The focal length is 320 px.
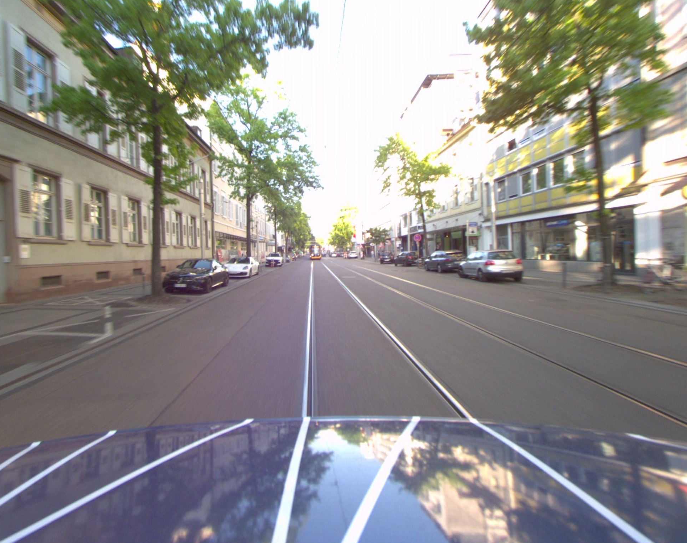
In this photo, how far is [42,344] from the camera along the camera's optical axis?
599cm

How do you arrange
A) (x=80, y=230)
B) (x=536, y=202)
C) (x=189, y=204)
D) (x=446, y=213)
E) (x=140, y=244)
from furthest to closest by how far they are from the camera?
(x=446, y=213), (x=189, y=204), (x=536, y=202), (x=140, y=244), (x=80, y=230)

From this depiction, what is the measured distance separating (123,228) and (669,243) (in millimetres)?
23267

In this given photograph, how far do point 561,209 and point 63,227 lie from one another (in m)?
23.3

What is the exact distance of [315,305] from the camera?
1013 cm

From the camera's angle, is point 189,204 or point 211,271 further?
point 189,204

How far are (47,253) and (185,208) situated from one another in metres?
13.1

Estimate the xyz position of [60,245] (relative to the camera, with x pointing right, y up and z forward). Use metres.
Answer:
(-10.60, 0.96, 10.89)

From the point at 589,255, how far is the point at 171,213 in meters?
24.5

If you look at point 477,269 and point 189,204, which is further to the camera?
point 189,204

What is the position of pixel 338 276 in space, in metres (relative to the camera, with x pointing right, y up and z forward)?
(-0.46, -0.29, 20.89)

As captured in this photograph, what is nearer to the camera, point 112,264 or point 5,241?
point 5,241

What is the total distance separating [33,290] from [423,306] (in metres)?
12.7

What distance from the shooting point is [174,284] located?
12120 mm

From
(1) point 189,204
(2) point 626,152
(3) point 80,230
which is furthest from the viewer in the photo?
(1) point 189,204

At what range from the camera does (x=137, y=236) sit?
16.5 meters

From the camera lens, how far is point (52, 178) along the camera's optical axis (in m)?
10.6

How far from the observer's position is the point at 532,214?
67.9ft

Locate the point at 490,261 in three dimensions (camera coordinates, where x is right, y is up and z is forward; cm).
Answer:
(635, 47, 1524)

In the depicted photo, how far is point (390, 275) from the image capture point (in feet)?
69.2

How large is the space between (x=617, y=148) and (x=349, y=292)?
44.3 feet

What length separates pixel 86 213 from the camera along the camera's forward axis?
12.2 metres

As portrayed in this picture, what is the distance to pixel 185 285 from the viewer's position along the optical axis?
1215cm
